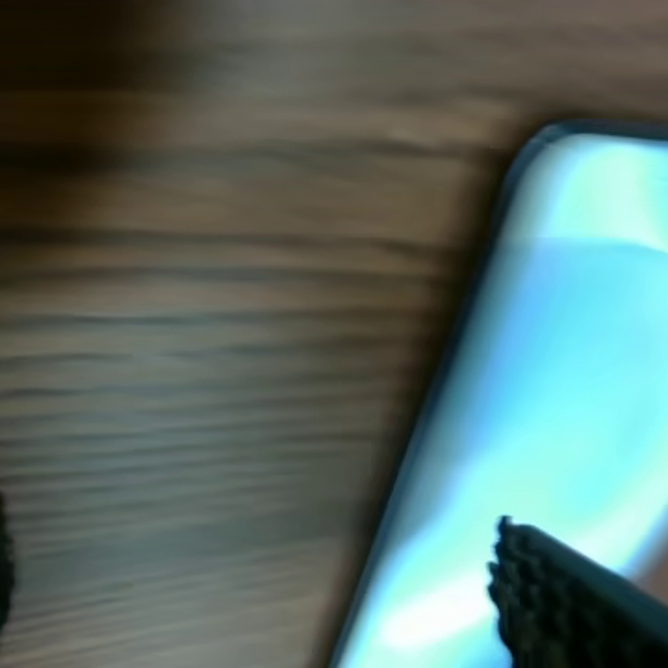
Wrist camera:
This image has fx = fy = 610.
Q1. How far must the arm move sideways so the gripper is aligned with the phone?
(a) 6.9 centimeters to the right (b) 6.9 centimeters to the left
A1. (a) 6.9 centimeters to the right

Q2. The phone: how far in front of the fingers, along the direction the hand points?
(a) 2.3 centimeters (b) 1.1 centimeters
A2. (a) 2.3 centimeters

Q3. Where is the phone vertically relative to where my hand is pointing, in the wrist camera image?
(a) 3.2 centimeters down (b) 3.2 centimeters up
A3. (b) 3.2 centimeters up

